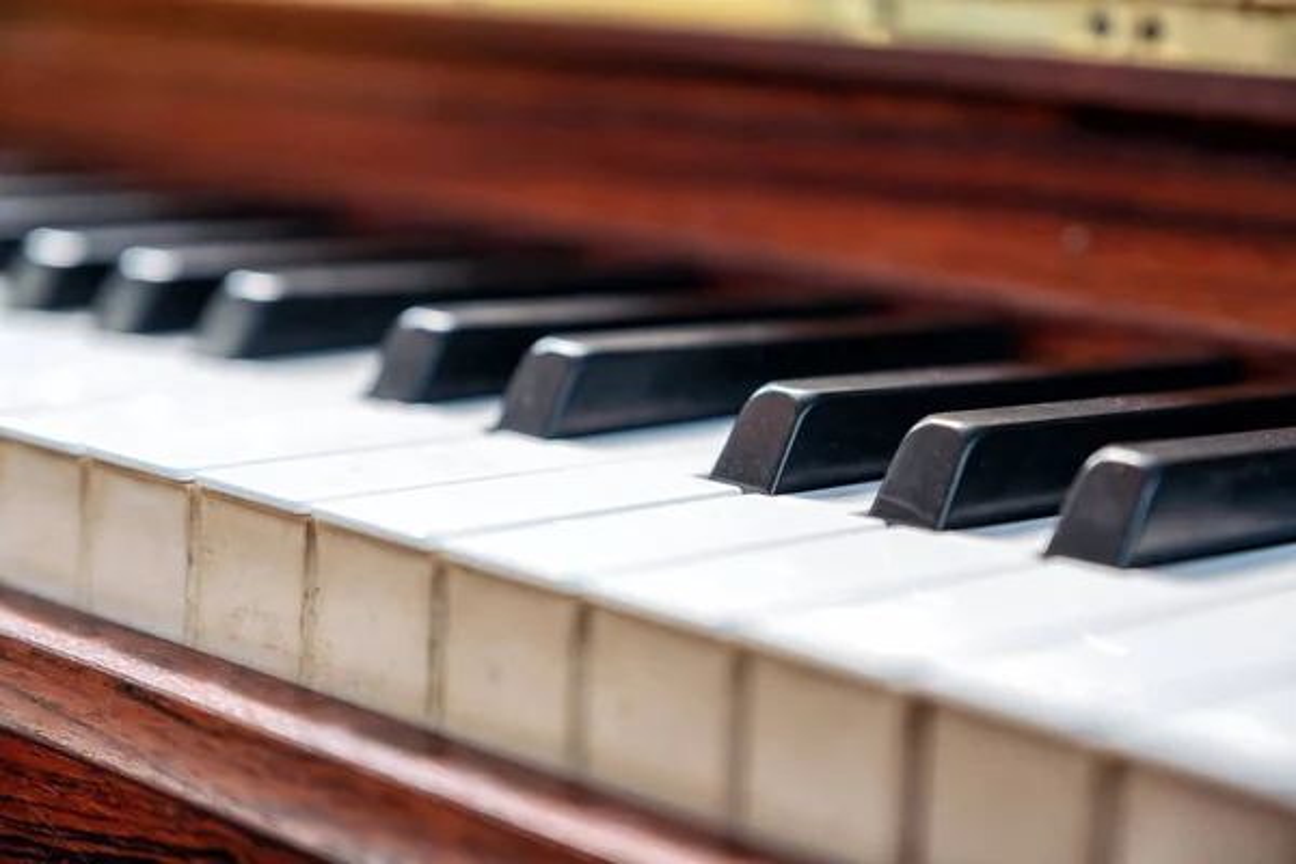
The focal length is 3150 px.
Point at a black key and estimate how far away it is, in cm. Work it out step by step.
Location: (897, 400)
Opposite edges: (720, 456), (1234, 361)
Size in the image = sqrt((1234 - 720)^2 + (456 - 361)^2) = 523 px
Real size: about 6.1 cm
Depth = focal length * real size / size in the image = 3150 * 6.1 / 523 = 36.7 cm
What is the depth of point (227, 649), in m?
0.350
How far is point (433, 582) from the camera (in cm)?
32.6
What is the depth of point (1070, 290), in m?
0.435
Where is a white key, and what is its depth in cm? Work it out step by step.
Location: (441, 465)
Opposite edges: (204, 487), (726, 430)
Size in the image = sqrt((726 - 204)^2 + (487 - 430)^2) = 525 px
Real size: about 6.0 cm
Depth = focal length * real size / size in the image = 3150 * 6.0 / 525 = 36.0 cm
